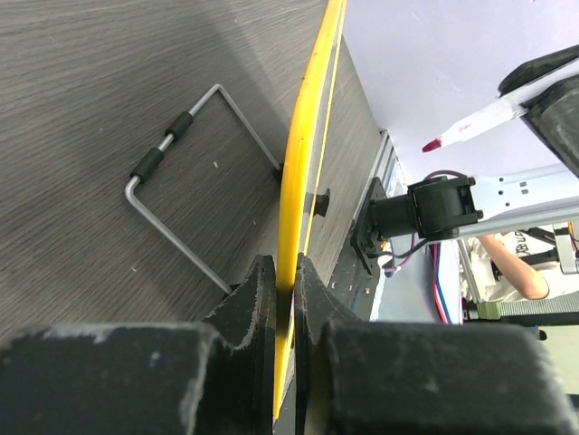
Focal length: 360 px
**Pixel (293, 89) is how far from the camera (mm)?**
442

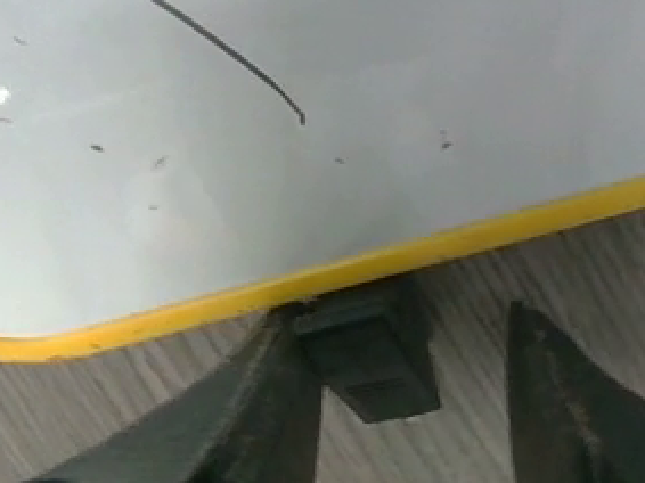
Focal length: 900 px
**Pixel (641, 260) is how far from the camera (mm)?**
143

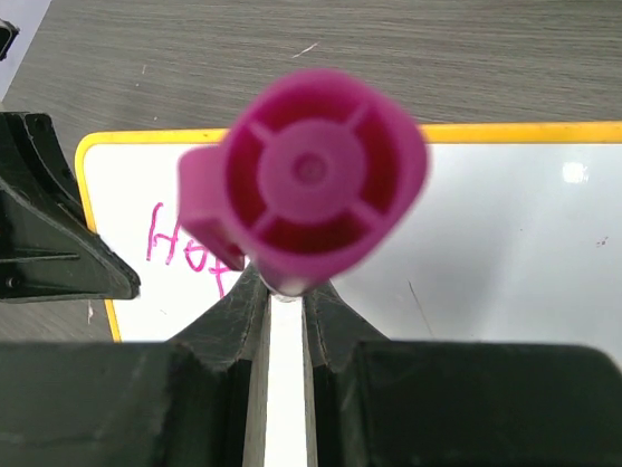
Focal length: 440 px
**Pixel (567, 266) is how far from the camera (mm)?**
139

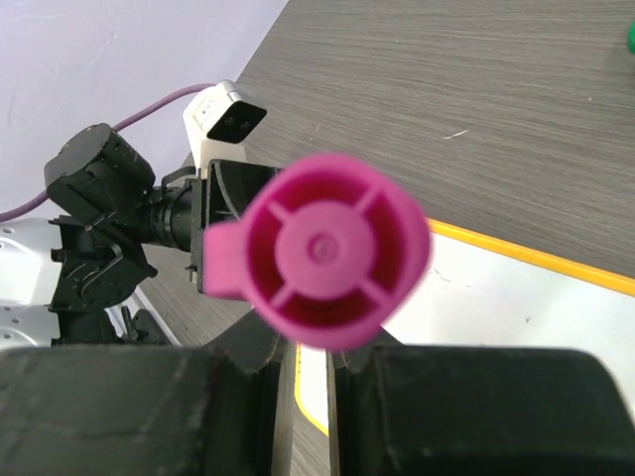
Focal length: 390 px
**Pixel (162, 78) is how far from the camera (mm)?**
639

